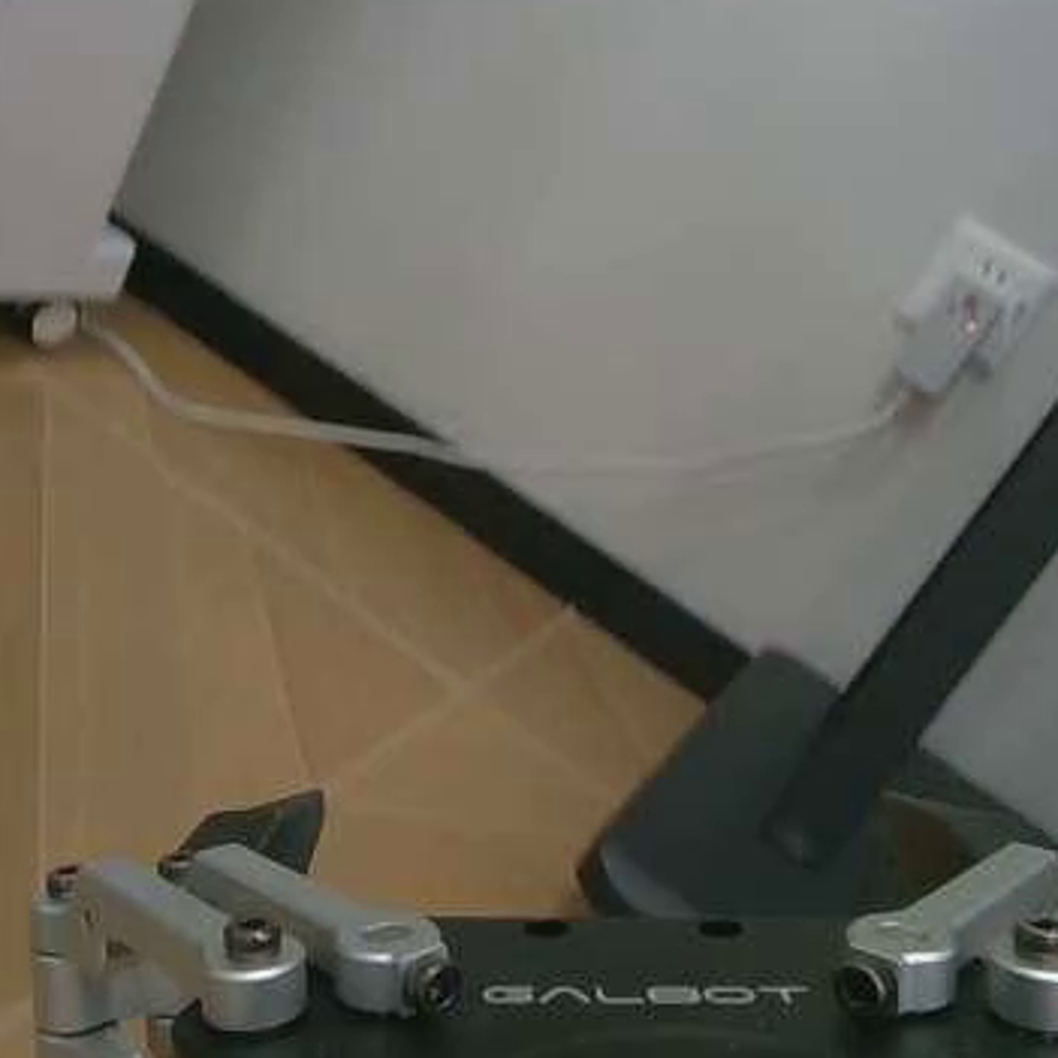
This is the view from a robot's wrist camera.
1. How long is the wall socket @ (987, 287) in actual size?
About 12.5 centimetres.
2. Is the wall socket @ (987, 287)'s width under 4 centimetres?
No.
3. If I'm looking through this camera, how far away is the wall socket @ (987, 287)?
About 84.2 centimetres.
